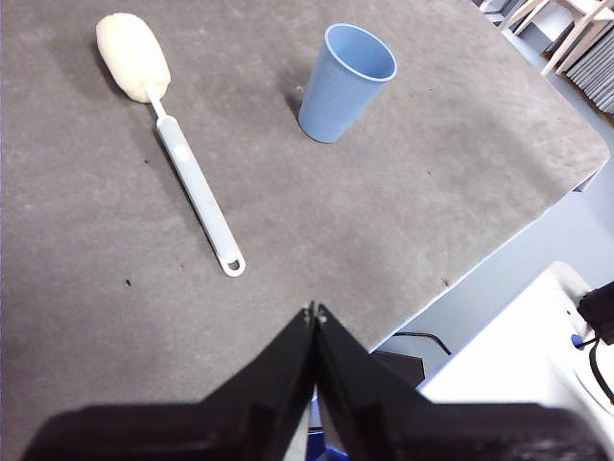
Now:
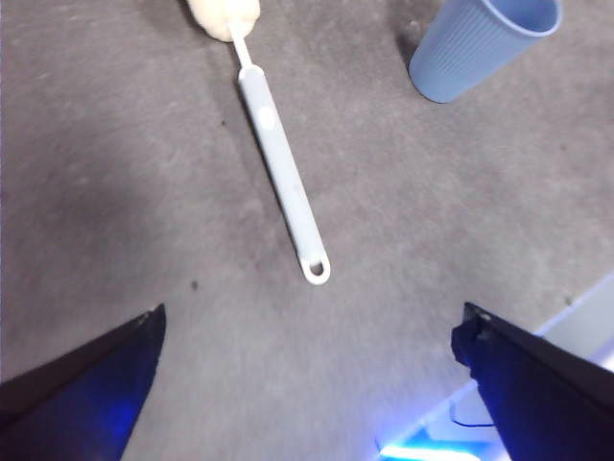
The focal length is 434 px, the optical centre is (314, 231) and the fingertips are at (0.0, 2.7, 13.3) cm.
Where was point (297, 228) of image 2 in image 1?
[214, 234]
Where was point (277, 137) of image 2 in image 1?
[192, 167]
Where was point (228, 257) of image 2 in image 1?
[156, 260]
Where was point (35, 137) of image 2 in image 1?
out of view
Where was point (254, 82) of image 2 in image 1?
[169, 127]
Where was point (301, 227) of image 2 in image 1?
[218, 233]
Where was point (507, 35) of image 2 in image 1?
[358, 82]
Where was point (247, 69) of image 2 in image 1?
[162, 119]
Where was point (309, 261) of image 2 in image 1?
[226, 259]
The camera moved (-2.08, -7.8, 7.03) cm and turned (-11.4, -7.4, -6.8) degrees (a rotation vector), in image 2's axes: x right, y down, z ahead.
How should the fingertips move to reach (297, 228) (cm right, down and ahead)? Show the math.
Match in image 1: (214, 234)
Lens distortion: small
Corrected for the turn = (214, 234) rotated by (11.4, 7.4, 6.8) degrees = (276, 139)
Shift in y = 139 - 228 = -89 px
Pixels from centre = 139 - 231 = -92 px
Depth = (focal length × move down - pixels from centre × move ahead) / shift = (434 × (-7.8) - (-92) × 7.03) / (-89) = (-3385.2 - (-646.76)) / (-89) = -2738.44 / (-89) = 30.8 cm
Right of the camera = (x - centre x) × depth / focal length = (297 - 314) × 30.8 / 434 = -1.2 cm
Down from the camera = (y - centre y) × depth / focal length = (228 - 231) × 30.8 / 434 = -0.2 cm
From the fingertips = (right, down, depth) - fingertips = (-1.2, -0.2, 30.8) - (0.0, 2.7, 13.3) = (-1.2, -2.9, 17.5) cm
Between the fingers? no
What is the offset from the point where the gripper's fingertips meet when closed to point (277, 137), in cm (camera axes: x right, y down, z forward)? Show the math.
Match in image 1: (192, 167)
Lens distortion: small
Corrected for the turn = (192, 167) rotated by (11.4, 7.4, 6.8) degrees = (260, 67)
Shift in y = 67 - 137 = -70 px
Pixels from centre = 67 - 231 = -164 px
Depth = (focal length × move down - pixels from centre × move ahead) / shift = (434 × (-7.8) - (-164) × 7.03) / (-70) = (-3385.2 - (-1152.92)) / (-70) = -2232.28 / (-70) = 31.9 cm
Right of the camera = (x - centre x) × depth / focal length = (277 - 314) × 31.9 / 434 = -2.7 cm
Down from the camera = (y - centre y) × depth / focal length = (137 - 231) × 31.9 / 434 = -6.9 cm
From the fingertips = (right, down, depth) - fingertips = (-2.7, -6.9, 31.9) - (0.0, 2.7, 13.3) = (-2.7, -9.6, 18.6) cm
Between the fingers? no
